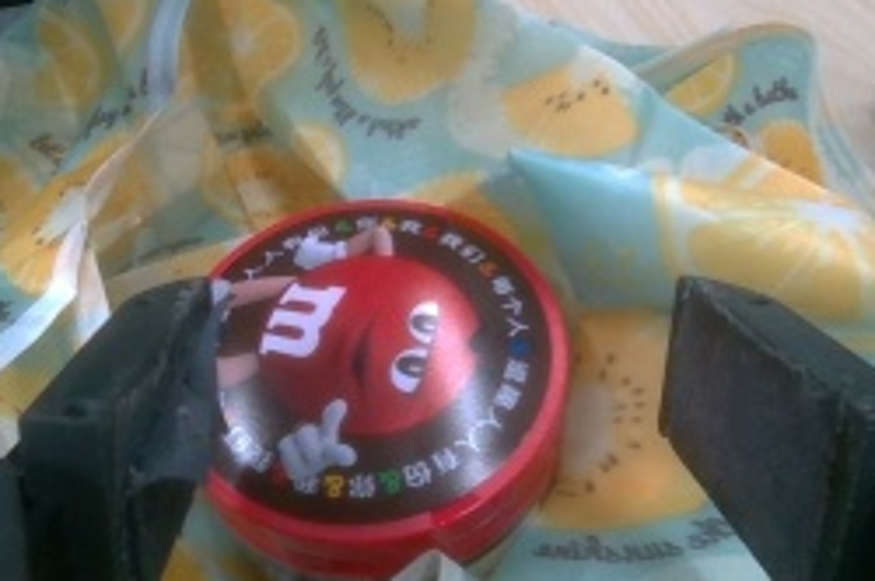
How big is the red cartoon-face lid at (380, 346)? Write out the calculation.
Real size ≈ 3.2 cm
Endpoints: (260, 346), (470, 346)
Size in pixels = 470 - 260 = 210 px
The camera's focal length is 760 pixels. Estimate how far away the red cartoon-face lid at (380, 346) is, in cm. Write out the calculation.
Distance from the camera = focal length × real size / size in pixels = 760 × 3.2 / 210 = 11.6 cm
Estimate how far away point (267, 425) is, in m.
0.110
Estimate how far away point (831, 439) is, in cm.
6.8
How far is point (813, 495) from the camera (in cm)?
7.0
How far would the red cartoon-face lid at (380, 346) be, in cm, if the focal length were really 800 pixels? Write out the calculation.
Distance from the camera = focal length × real size / size in pixels = 800 × 3.2 / 210 = 12.2 cm
